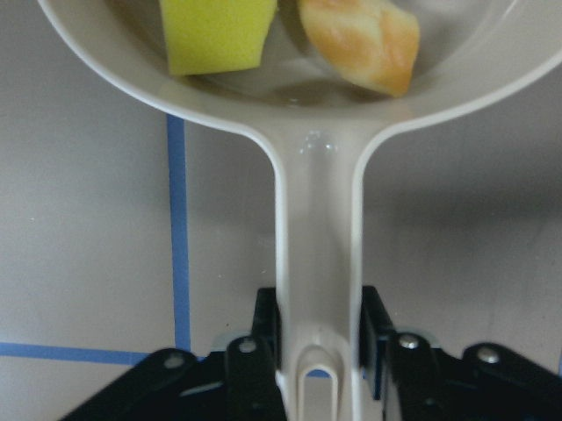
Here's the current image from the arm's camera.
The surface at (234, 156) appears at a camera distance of 227 millimetres.
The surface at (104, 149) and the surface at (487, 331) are 243 millimetres apart.
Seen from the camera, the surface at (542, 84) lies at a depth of 210 millimetres.
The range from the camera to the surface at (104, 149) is 231 millimetres.
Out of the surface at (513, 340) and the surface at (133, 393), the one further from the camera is the surface at (513, 340).
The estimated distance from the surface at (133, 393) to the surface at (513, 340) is 225 millimetres.
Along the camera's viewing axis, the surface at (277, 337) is 142 millimetres out.
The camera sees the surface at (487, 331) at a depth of 238 millimetres.
